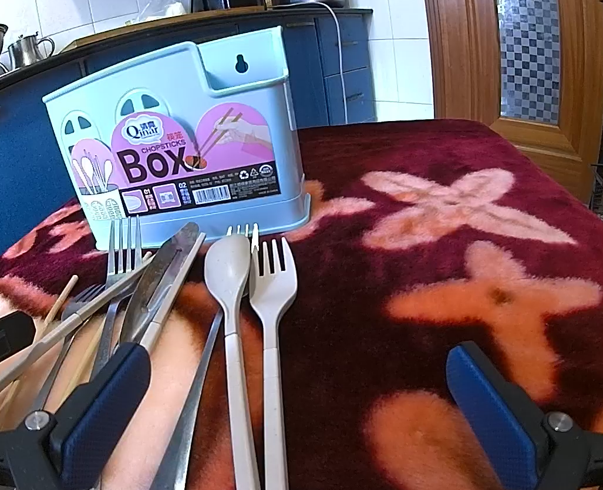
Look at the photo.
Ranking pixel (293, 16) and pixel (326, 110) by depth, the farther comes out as pixel (326, 110).
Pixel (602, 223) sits 195 millimeters from the camera.
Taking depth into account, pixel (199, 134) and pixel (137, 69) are 63 millimeters apart.
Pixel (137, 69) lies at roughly 197 millimeters from the camera.
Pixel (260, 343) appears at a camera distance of 157 millimeters.
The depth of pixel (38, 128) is 557 millimeters.
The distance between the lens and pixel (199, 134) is 222 millimeters.
